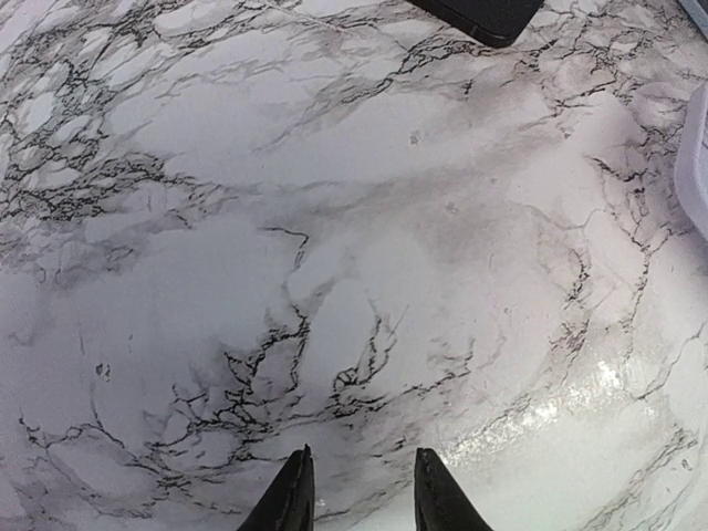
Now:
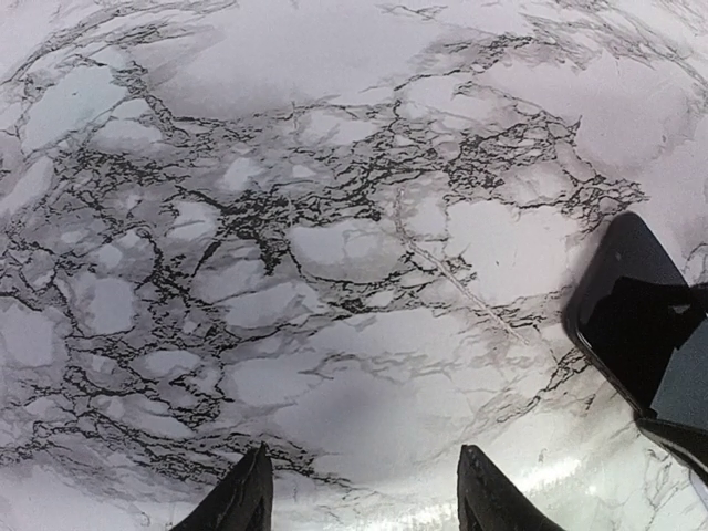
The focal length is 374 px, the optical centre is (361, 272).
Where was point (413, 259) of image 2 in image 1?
[244, 5]
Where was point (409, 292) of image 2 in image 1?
[241, 24]
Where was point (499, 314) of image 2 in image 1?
[328, 21]
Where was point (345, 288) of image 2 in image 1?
[191, 35]
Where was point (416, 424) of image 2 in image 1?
[252, 113]
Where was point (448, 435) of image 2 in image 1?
[287, 118]
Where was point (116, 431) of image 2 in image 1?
[31, 199]
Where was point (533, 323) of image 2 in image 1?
[368, 23]
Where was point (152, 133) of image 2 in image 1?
[73, 9]
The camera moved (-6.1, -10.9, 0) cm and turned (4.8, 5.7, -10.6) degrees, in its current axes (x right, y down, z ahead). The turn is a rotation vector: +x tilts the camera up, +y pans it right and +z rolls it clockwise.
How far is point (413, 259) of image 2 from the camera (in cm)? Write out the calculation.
Same point in image 1: (244, 5)
Lens distortion: too large to triangulate
Depth by eye ≈ 13.3 cm
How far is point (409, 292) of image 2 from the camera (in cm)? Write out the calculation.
Same point in image 1: (241, 24)
Lens distortion: too large to triangulate
Depth by eye ≈ 13.1 cm
